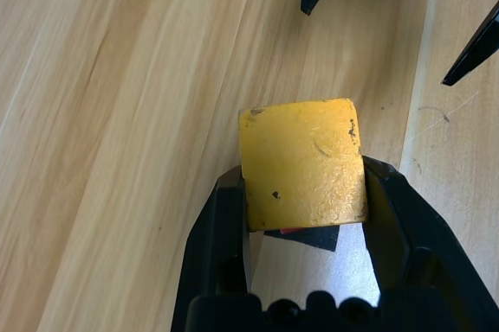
A gripper closing on the yellow block at 301,158 needs an opening of about 38 mm.
